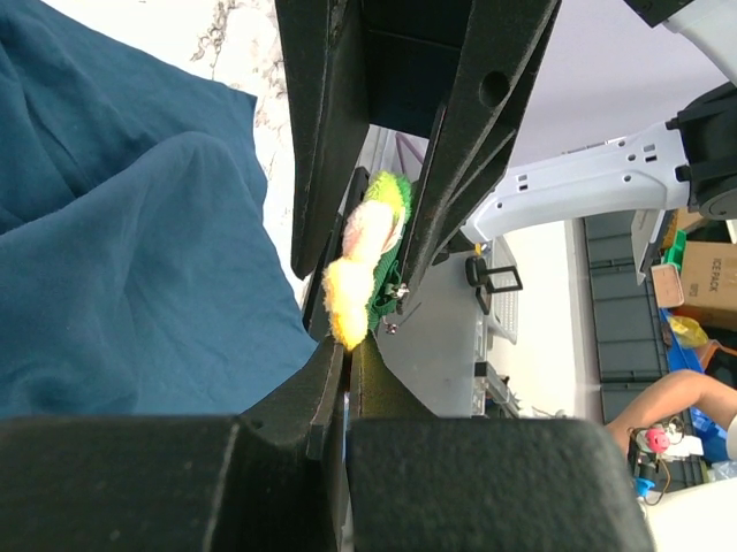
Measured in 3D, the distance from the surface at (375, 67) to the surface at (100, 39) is 23.4 centimeters.
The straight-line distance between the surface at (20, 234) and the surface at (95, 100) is 16.5 centimeters.
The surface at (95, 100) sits 27.6 centimeters from the camera.
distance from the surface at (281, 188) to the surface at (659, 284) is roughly 231.0 centimeters
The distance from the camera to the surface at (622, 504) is 3.0 centimeters.
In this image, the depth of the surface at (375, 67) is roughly 16.8 centimeters.
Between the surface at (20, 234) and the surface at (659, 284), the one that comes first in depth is the surface at (20, 234).
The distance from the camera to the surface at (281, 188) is 45.1 centimeters.
